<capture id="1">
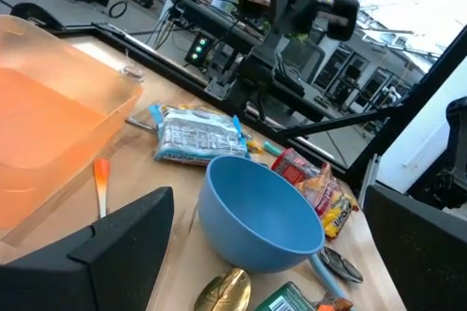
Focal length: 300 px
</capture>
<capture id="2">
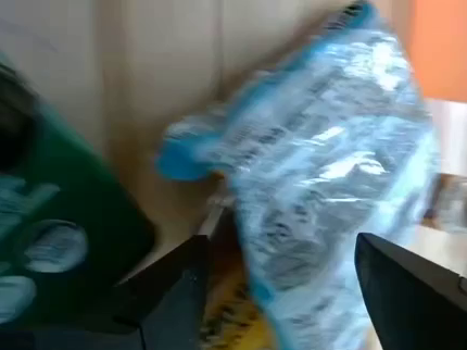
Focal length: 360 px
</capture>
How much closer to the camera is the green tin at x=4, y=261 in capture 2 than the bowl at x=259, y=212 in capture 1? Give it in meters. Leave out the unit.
0.320
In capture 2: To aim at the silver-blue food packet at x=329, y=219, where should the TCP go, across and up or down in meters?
0.014 to the right, then 0.004 up
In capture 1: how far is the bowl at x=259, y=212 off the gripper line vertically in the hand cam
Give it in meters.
0.164 down
